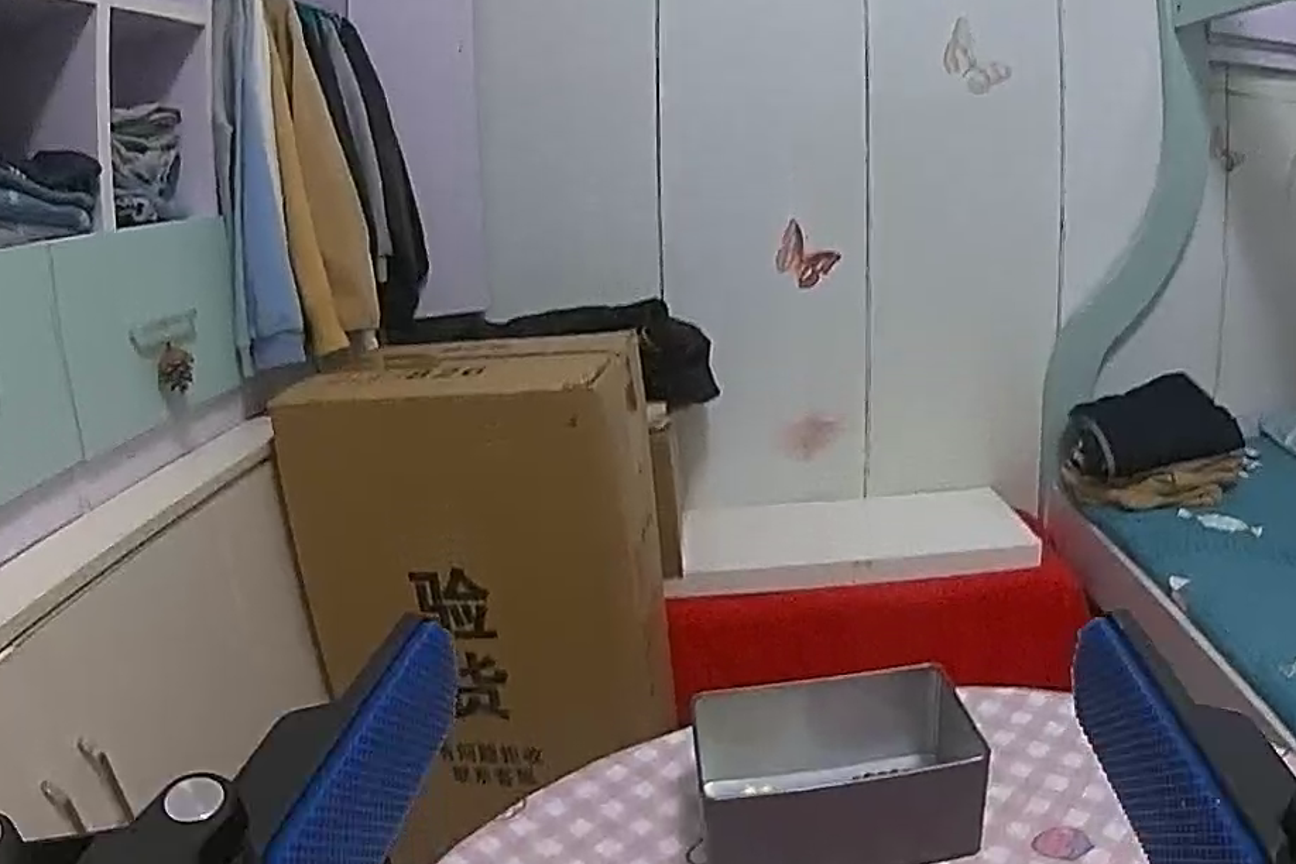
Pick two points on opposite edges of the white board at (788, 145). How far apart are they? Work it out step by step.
Real size ≈ 39.6 cm
Opposite edges: (660, 148), (864, 144)
Size in pixels = √((864 - 660)² + (148 - 144)²) = 204 px
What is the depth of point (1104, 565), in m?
1.495
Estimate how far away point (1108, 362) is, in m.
1.776
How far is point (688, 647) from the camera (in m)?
1.464
